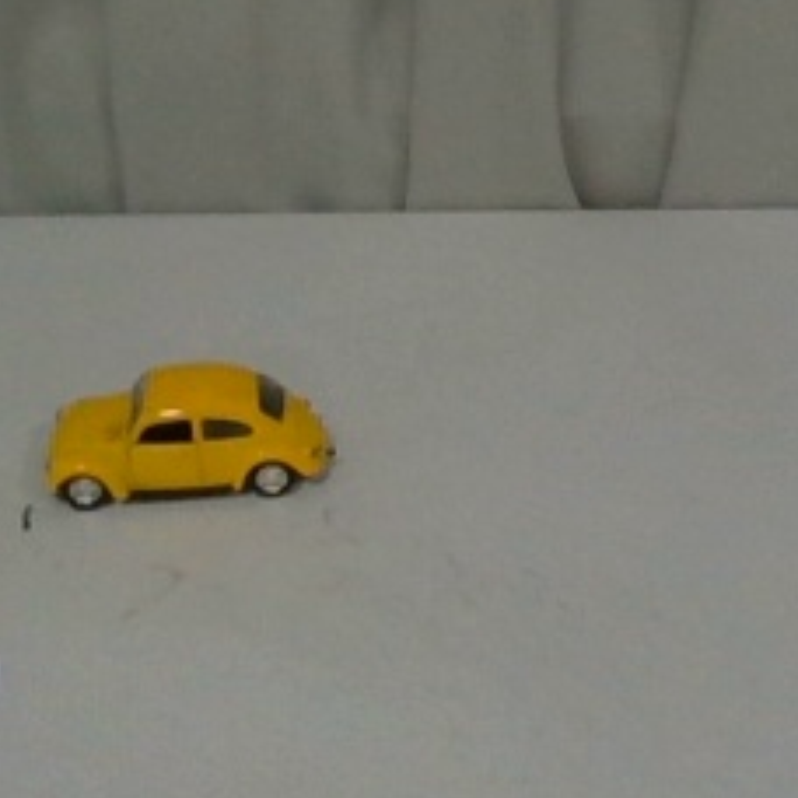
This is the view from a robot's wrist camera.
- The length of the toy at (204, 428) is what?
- about 96 millimeters
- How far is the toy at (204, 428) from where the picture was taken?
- about 483 millimeters
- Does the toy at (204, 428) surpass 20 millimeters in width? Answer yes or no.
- yes
